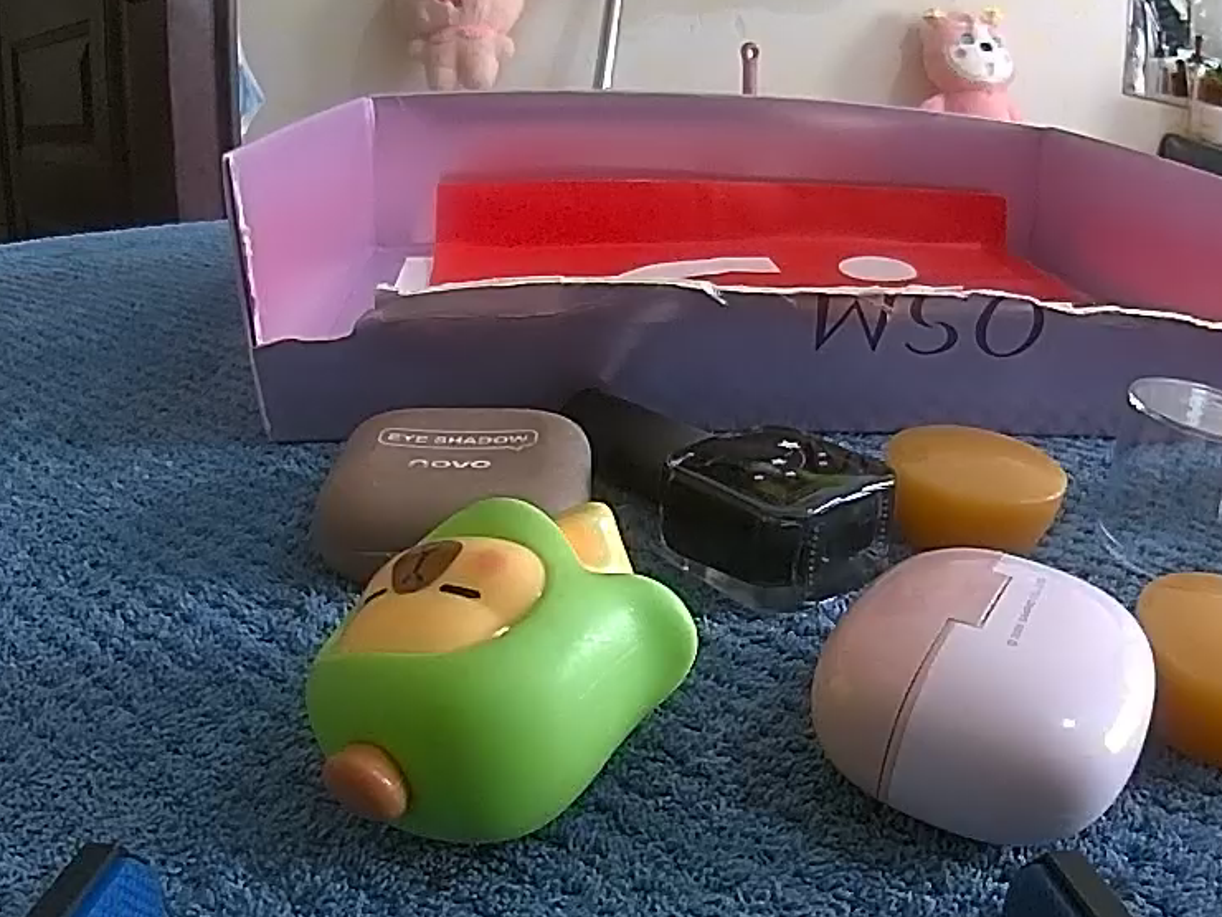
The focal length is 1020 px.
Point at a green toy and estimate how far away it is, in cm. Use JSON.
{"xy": [497, 653], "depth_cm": 11.1}
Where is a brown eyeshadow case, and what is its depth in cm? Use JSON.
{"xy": [405, 475], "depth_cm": 17.9}
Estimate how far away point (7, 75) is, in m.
1.12
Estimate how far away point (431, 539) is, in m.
0.13
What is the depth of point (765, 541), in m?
0.17
